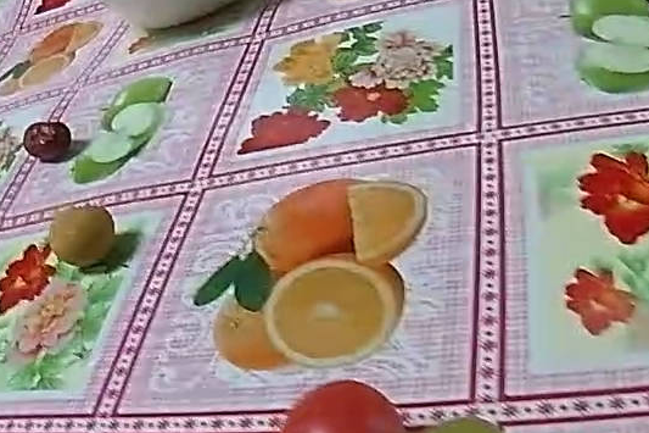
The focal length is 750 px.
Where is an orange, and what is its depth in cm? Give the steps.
Pixel: (303, 226)
Edge pixels: (254, 245), (348, 209)
Size in the image = sqrt((348 - 254)**2 + (245 - 209)**2) = 101 px
Actual size ~ 3.7 cm
Depth = focal length * actual size / size in the image = 750 * 3.7 / 101 = 27.5 cm
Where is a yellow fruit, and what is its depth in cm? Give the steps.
Pixel: (337, 309)
Edge pixels: (266, 327), (403, 293)
Size in the image = sqrt((403 - 266)**2 + (327 - 293)**2) = 141 px
Actual size ~ 4.5 cm
Depth = focal length * actual size / size in the image = 750 * 4.5 / 141 = 23.9 cm
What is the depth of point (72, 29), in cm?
50.8
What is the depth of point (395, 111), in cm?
30.5
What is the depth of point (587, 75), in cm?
28.0
